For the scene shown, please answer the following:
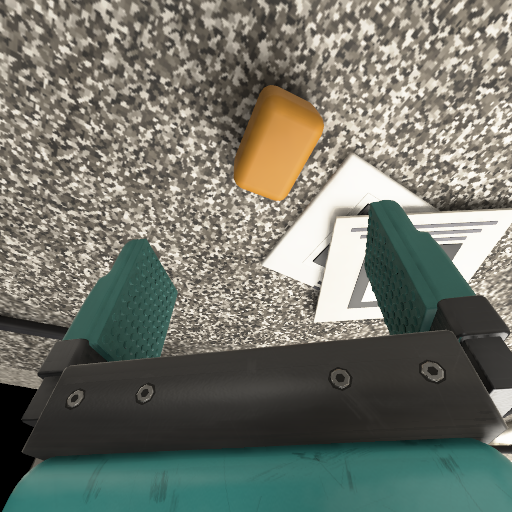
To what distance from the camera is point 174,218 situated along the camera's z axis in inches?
9.66

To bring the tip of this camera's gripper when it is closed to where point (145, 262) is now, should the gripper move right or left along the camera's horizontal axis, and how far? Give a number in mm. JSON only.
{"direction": "left", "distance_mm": 49}

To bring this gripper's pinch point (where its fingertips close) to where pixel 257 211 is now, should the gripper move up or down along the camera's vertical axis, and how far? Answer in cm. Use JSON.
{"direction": "up", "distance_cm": 3.7}

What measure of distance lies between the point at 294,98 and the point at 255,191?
0.194 ft

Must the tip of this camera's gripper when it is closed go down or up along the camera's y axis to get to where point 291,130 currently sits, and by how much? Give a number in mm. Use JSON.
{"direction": "up", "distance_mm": 70}

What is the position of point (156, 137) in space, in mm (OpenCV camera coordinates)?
(-70, -84, 200)

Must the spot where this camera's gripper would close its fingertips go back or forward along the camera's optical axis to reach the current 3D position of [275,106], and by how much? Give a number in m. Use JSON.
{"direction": "forward", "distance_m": 0.023}

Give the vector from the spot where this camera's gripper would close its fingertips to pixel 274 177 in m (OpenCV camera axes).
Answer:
(0.010, -0.049, 0.049)

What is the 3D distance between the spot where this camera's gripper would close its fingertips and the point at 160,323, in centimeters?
5.5

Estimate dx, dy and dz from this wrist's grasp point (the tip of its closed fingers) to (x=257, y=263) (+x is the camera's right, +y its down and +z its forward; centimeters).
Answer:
(0.0, 0.9, 15.3)

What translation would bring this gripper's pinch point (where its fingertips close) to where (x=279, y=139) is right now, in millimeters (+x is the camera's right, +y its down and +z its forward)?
(12, -66, 33)

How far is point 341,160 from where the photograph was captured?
0.216 m

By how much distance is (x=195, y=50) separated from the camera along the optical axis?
0.168m

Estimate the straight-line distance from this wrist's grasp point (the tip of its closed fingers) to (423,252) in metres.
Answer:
0.067

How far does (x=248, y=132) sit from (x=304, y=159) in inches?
1.51

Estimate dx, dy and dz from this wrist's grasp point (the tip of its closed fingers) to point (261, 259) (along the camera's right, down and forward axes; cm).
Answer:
(0.4, 0.5, 14.9)

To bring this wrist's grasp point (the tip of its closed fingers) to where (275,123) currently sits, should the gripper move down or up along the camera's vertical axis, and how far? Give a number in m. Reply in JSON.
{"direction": "up", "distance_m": 0.073}

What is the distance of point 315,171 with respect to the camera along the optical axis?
22.1 centimetres

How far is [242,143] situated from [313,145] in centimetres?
4.7

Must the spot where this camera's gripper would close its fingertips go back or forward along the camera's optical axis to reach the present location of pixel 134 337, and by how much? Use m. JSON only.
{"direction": "back", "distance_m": 0.026}
